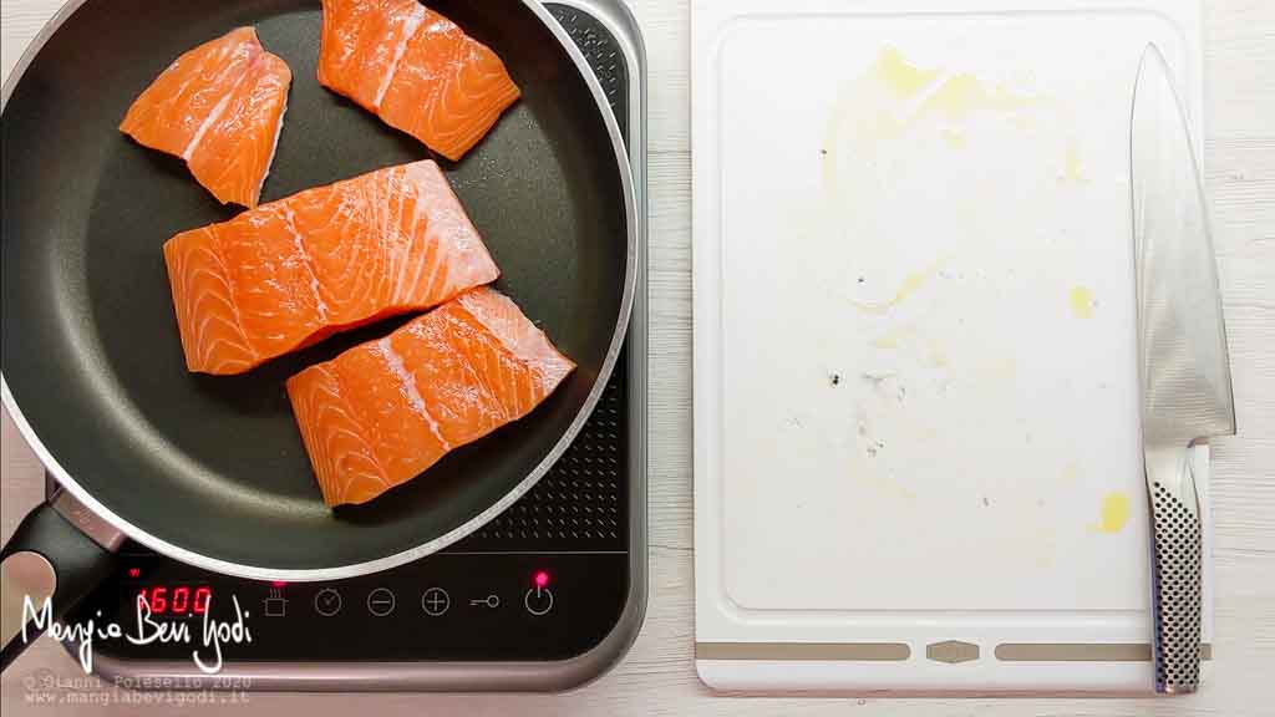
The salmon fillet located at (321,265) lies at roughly 24 inches from the camera.
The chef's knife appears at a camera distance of 25 inches.
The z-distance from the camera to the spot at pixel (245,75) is 25 inches.
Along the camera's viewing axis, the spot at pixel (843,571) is 25 inches out.
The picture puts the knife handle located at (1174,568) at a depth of 25 inches.
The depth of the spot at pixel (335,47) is 25 inches.
